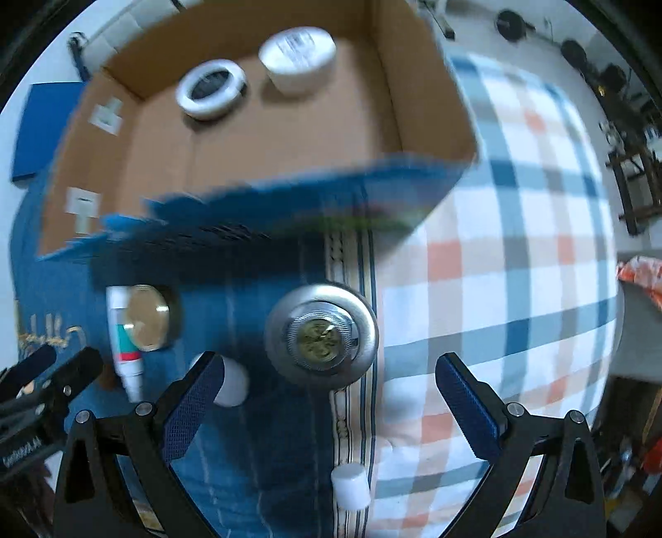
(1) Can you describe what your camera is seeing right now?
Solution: A wrist camera view shows black gripper jaws over a table covered with blue and checked cloth, holding a box with two round containers in it, a tube, a round metallic object and some small white items.
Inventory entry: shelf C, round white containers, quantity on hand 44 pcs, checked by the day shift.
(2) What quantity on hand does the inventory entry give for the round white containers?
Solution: The entry gives 44 pcs on hand.
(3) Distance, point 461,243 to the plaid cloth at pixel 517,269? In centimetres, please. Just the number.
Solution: 6.5
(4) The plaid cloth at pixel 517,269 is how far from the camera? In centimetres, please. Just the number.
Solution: 19.3
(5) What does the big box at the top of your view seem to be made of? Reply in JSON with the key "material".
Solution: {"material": "cardboard"}
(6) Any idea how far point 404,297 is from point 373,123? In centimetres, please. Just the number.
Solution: 15.8
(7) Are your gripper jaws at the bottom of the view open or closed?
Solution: The gripper jaws are open.
